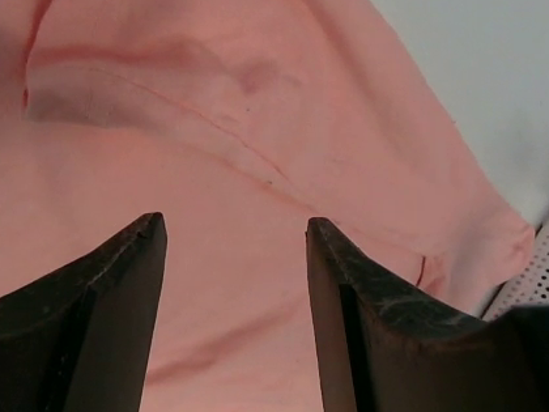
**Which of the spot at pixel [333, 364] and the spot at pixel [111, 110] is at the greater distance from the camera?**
spot at pixel [111, 110]

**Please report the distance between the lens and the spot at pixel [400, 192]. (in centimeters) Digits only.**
37.9

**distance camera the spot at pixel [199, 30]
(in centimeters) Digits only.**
19.1

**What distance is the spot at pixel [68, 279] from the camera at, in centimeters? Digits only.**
9.5

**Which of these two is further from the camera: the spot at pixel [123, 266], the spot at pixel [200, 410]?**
spot at pixel [200, 410]

